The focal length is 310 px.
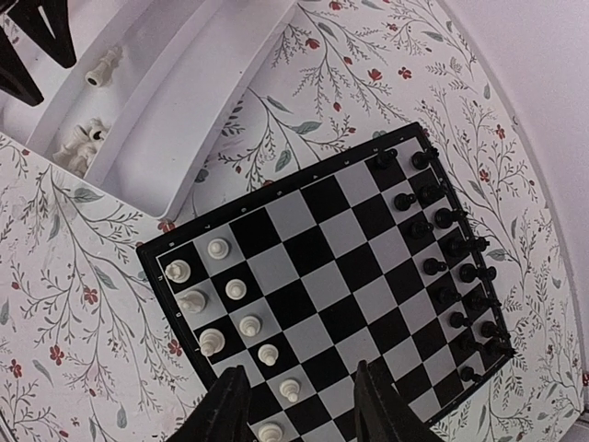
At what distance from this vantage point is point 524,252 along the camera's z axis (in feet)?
1.014

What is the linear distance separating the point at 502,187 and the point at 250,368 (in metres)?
0.331

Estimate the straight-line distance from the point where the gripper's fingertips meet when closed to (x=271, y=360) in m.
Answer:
0.146

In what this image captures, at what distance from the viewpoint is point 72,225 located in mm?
233

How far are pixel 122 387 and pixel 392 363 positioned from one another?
0.239 meters

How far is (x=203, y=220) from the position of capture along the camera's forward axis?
239 millimetres

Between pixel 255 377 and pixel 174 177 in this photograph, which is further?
pixel 174 177

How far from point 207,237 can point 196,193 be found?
1.70 inches

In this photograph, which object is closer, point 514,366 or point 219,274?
point 219,274

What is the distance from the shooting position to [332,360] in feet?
0.784

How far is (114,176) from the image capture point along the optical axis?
24.4cm

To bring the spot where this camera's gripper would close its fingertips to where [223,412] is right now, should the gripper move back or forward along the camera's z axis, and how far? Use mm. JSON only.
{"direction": "back", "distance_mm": 25}

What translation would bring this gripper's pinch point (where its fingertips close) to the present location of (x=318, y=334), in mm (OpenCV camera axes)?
(17, 40, 147)

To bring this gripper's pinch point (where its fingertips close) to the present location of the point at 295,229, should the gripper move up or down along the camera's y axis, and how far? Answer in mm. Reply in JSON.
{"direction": "up", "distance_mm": 44}

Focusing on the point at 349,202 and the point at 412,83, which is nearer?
the point at 349,202

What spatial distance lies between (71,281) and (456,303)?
0.354 m

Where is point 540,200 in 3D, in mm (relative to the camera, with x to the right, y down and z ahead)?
(322, -25, 326)

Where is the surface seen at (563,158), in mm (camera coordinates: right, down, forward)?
(360, -81, 310)

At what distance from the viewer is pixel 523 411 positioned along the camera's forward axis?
283 mm

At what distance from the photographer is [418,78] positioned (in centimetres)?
31.4

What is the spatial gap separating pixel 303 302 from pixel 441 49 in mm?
345

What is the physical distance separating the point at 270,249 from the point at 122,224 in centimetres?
13.0

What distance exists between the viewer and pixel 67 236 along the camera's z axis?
231 millimetres

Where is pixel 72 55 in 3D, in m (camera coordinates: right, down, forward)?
(-0.169, -0.123, 0.173)

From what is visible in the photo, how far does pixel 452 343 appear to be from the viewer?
0.259 meters
